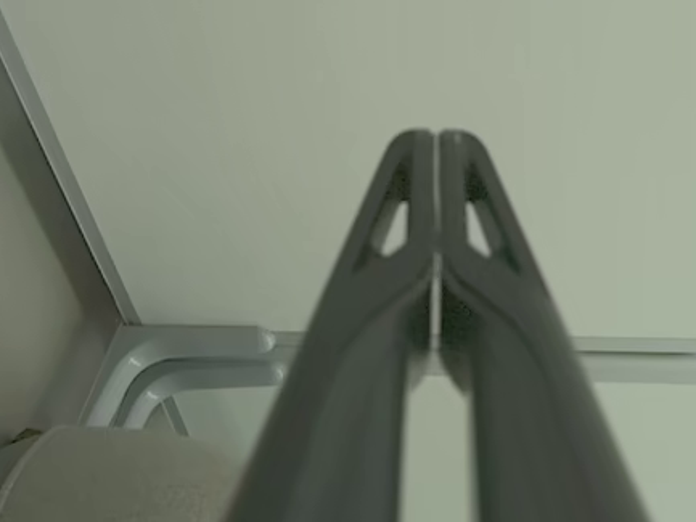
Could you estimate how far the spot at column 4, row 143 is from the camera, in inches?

around 32.7 inches

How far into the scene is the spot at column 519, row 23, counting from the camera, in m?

around 0.602 metres

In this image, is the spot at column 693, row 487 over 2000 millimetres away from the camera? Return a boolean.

false

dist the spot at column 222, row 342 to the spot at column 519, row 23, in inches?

around 21.5 inches

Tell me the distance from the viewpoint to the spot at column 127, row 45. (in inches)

around 26.9 inches

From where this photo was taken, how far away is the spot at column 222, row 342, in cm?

around 97.4 centimetres

